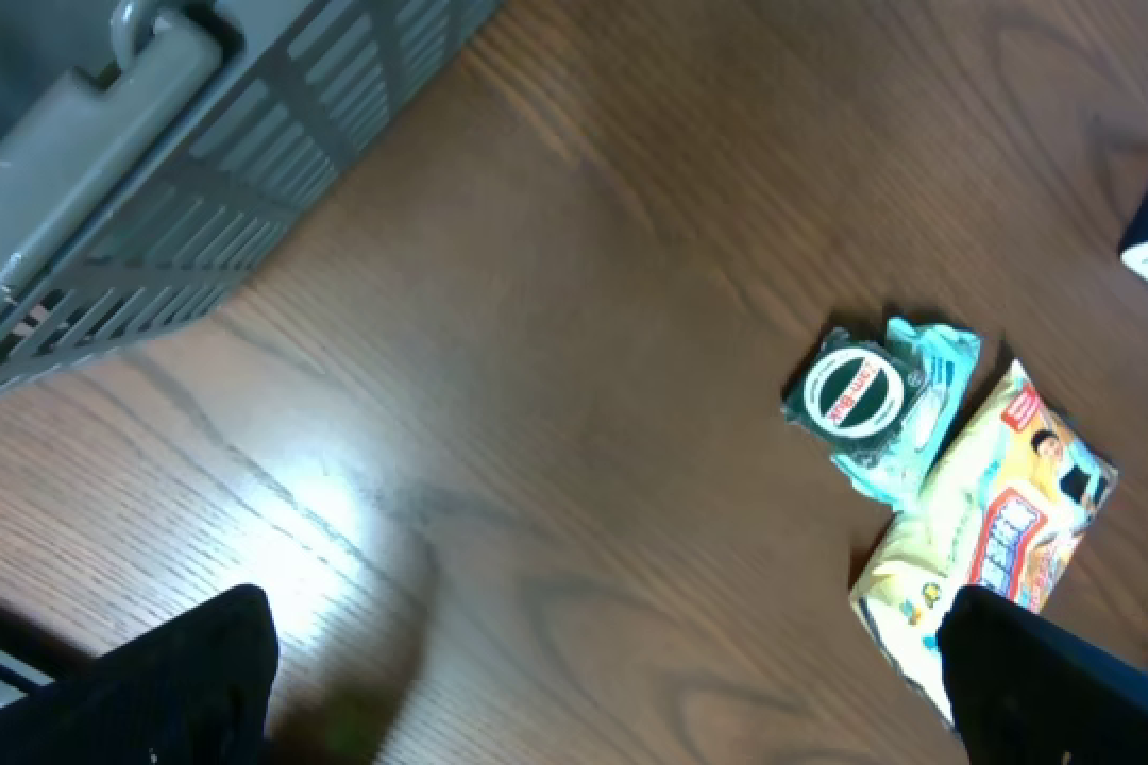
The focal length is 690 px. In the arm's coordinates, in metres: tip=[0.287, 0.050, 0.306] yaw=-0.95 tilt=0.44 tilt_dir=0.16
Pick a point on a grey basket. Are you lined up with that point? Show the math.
Grey basket: pixel (37, 245)
Where the gripper would land: (487, 405)
Offset right in the picture: about -0.092 m
Offset up in the picture: about 0.055 m
Picture right, in the arm's axes = (cos(yaw), sin(yaw)) = (cos(-0.95), sin(-0.95)) = (0.582, -0.813)
Picture up, in the arm's axes = (-sin(yaw), cos(yaw)) = (0.813, 0.582)
Move = offset right * picture right + offset up * picture up = -0.092 * (0.582, -0.813) + 0.055 * (0.813, 0.582) = (-0.009, 0.107) m
New position = tip + move = (0.287, 0.050) + (-0.009, 0.107) = (0.278, 0.157) m
Length of the move = sqrt((-0.009)^2 + 0.107^2) = 0.107 m
Lined up (within 0.02 m)? 0.107 >= 0.02, so no
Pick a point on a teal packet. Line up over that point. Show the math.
Teal packet: pixel (940, 349)
Where the gripper would land: (487, 405)
Offset right in the picture: about 0.272 m
Offset up in the picture: about 0.037 m
Picture right, in the arm's axes = (cos(yaw), sin(yaw)) = (cos(-0.95), sin(-0.95)) = (0.582, -0.813)
Picture up, in the arm's axes = (-sin(yaw), cos(yaw)) = (0.813, 0.582)
Move = offset right * picture right + offset up * picture up = 0.272 * (0.582, -0.813) + 0.037 * (0.813, 0.582) = (0.188, -0.200) m
New position = tip + move = (0.287, 0.050) + (0.188, -0.200) = (0.475, -0.150) m
Length of the move = sqrt(0.188^2 + (-0.200)^2) = 0.274 m
Already lined up (within 0.02 m)? 0.274 >= 0.02, so no
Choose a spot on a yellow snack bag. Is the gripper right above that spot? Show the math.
Yellow snack bag: pixel (1019, 485)
Where the gripper would land: (487, 405)
Offset right in the picture: about 0.331 m
Offset up in the picture: about -0.049 m
Picture right, in the arm's axes = (cos(yaw), sin(yaw)) = (cos(-0.95), sin(-0.95)) = (0.582, -0.813)
Picture up, in the arm's axes = (-sin(yaw), cos(yaw)) = (0.813, 0.582)
Move = offset right * picture right + offset up * picture up = 0.331 * (0.582, -0.813) + (-0.049) * (0.813, 0.582) = (0.153, -0.298) m
New position = tip + move = (0.287, 0.050) + (0.153, -0.298) = (0.440, -0.248) m
Length of the move = sqrt(0.153^2 + (-0.298)^2) = 0.335 m
Lined up (within 0.02 m)? 0.335 >= 0.02, so no
